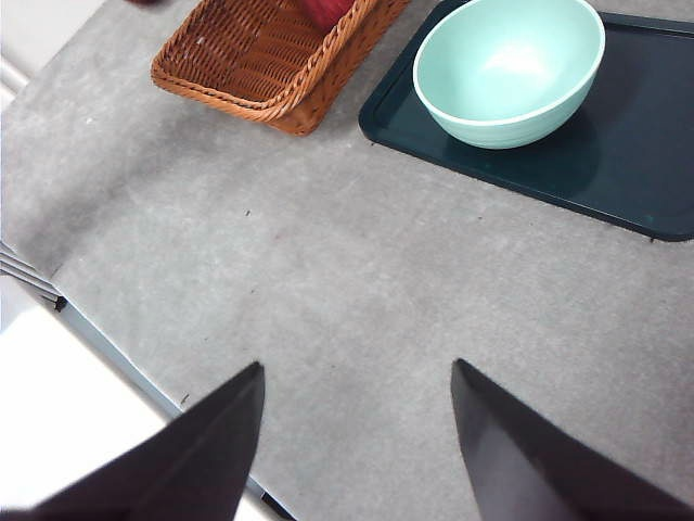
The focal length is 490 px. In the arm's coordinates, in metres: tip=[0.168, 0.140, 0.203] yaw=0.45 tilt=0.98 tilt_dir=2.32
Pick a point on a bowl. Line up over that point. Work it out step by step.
Bowl: pixel (509, 67)
Where the gripper would land: (486, 477)
Offset right in the picture ≈ 0.057 m
Offset up in the picture ≈ 0.280 m
Picture right, in the arm's axes = (cos(yaw), sin(yaw)) = (cos(0.45), sin(0.45)) = (0.900, 0.435)
Picture up, in the arm's axes = (-sin(yaw), cos(yaw)) = (-0.435, 0.900)
Move = offset right × picture right + offset up × picture up = 0.057 × (0.900, 0.435) + 0.280 × (-0.435, 0.900) = (-0.071, 0.277) m
New position = tip + move = (0.168, 0.140) + (-0.071, 0.277) = (0.097, 0.417) m
Length of the move = √((-0.071)² + 0.277²) = 0.286 m
Lined up to begin with (within 0.02 m)? 0.286 ≥ 0.02, so no
